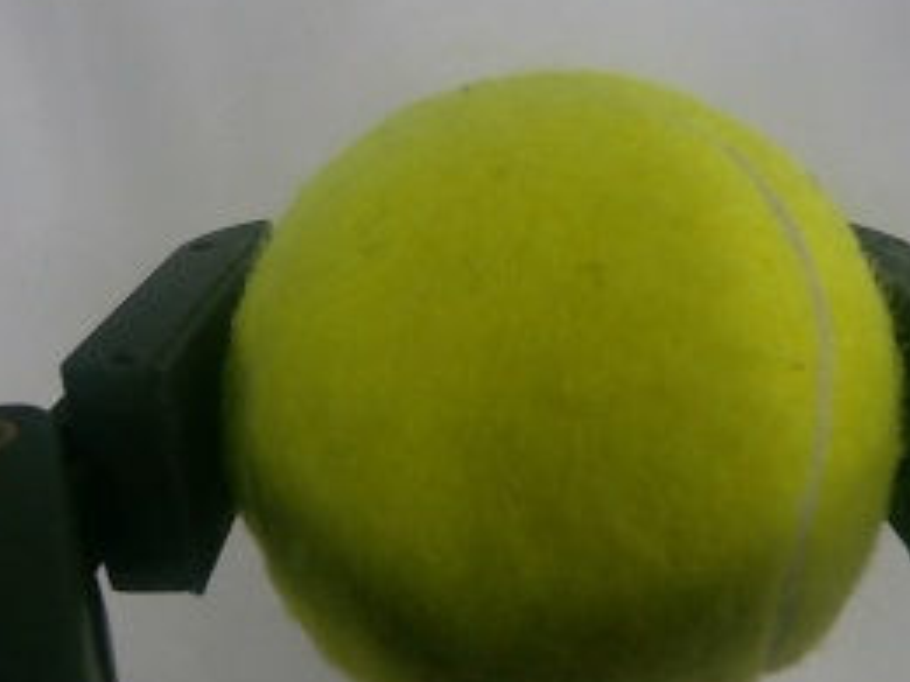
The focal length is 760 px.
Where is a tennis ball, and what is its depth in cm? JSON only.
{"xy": [561, 379], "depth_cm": 6.2}
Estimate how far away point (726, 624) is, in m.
0.062
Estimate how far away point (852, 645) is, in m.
0.188
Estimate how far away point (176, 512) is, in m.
0.075
